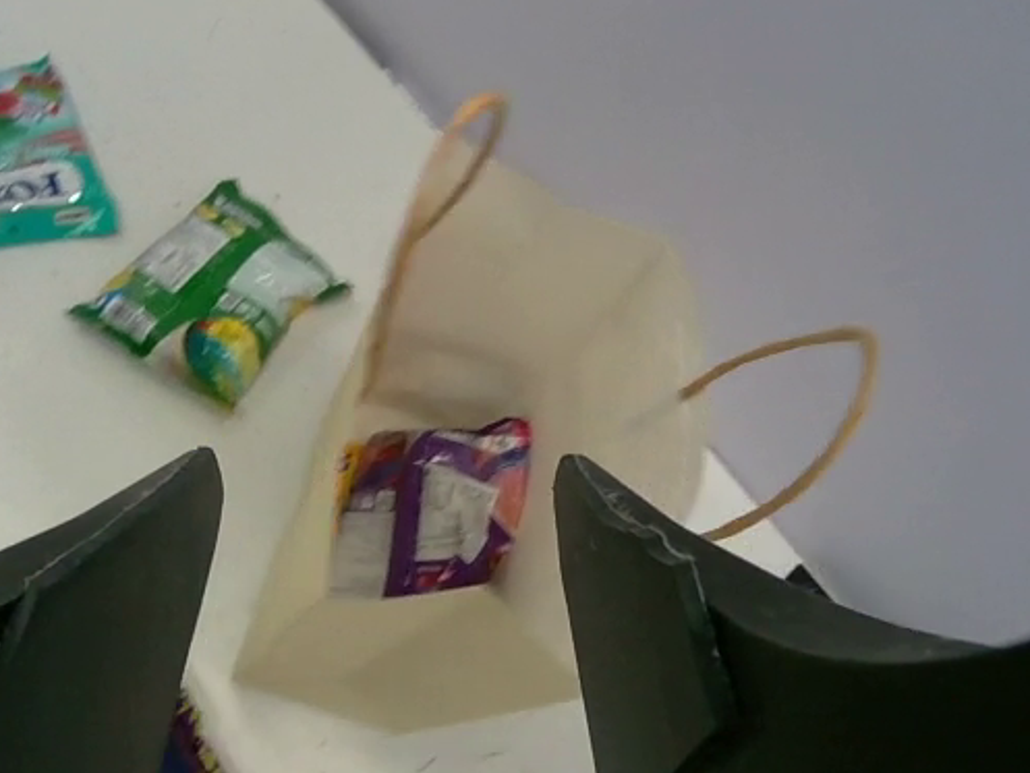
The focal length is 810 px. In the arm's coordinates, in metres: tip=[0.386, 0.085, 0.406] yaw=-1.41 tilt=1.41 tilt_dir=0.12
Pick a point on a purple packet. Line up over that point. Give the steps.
Purple packet: at (432, 506)
Going straight down, the gripper lands at: (236, 721)
Error right in the image ~ 0.090 m
Error up in the image ~ 0.107 m
Image right, in the arm's axes = (cos(yaw), sin(yaw)) = (cos(-1.41), sin(-1.41)) = (0.160, -0.987)
Image up, in the arm's axes = (-sin(yaw), cos(yaw)) = (0.987, 0.160)
Move = error right * image right + error up * image up = 0.090 * (0.160, -0.987) + 0.107 * (0.987, 0.160) = (0.120, -0.072) m
New position = tip + move = (0.386, 0.085) + (0.120, -0.072) = (0.506, 0.013) m
Distance to move = sqrt(0.120**2 + (-0.072)**2) = 0.140 m
Lined up before moving (within 0.02 m)? 0.140 >= 0.02, so no
